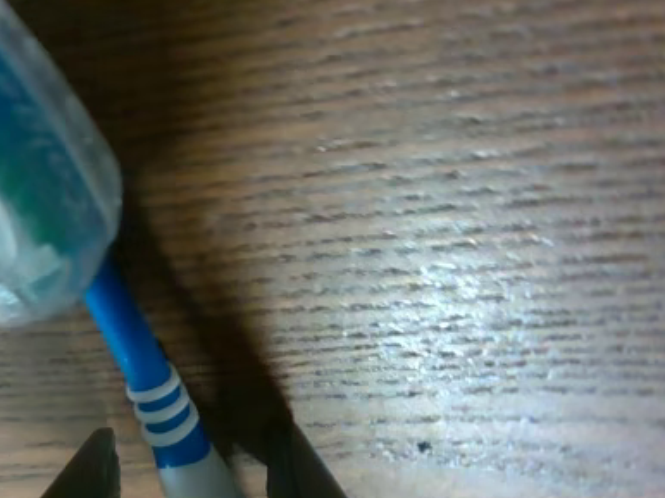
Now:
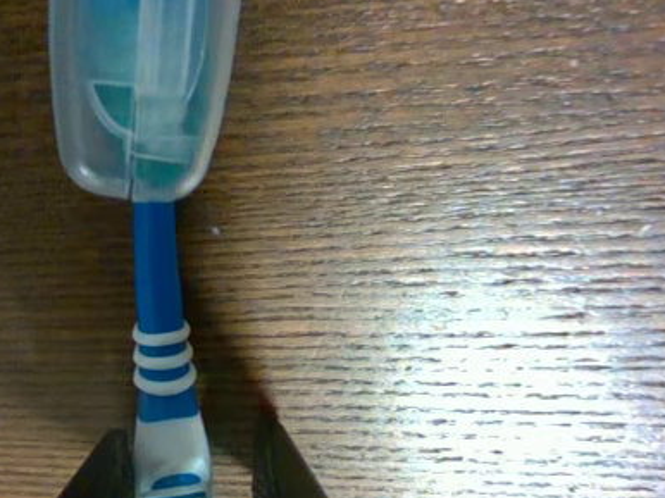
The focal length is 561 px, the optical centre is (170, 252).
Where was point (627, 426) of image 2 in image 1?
out of view
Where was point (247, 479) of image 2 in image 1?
on the gripper
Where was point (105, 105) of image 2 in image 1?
moved
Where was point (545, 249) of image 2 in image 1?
out of view
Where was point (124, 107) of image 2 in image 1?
moved
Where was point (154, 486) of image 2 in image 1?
moved
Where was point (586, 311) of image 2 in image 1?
out of view
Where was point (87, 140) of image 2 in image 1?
moved
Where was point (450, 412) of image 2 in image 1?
out of view
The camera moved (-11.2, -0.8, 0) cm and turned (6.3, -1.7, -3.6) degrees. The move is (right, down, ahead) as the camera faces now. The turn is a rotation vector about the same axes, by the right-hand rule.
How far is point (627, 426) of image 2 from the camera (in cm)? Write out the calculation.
In image 1: out of view, so can't triangulate
Depth ≈ 8.7 cm
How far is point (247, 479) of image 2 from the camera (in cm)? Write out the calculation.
In image 1: it moves with the camera, so can't triangulate
Depth ≈ 10.0 cm
